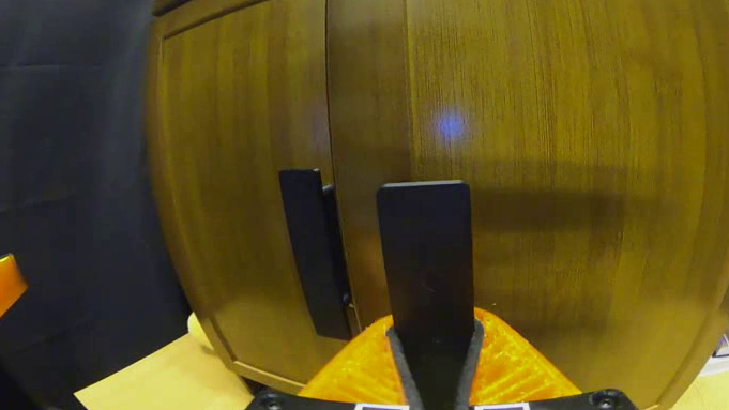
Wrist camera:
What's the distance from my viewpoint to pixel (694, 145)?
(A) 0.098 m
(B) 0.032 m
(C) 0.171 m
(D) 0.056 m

(A)

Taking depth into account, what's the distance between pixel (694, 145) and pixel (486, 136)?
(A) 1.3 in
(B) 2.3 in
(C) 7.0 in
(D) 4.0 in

(D)

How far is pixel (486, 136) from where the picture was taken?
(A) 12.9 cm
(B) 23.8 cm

(A)

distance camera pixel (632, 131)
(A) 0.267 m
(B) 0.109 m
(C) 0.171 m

(B)

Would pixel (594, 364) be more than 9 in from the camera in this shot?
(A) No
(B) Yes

(A)

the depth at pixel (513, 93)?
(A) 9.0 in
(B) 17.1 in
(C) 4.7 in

(C)

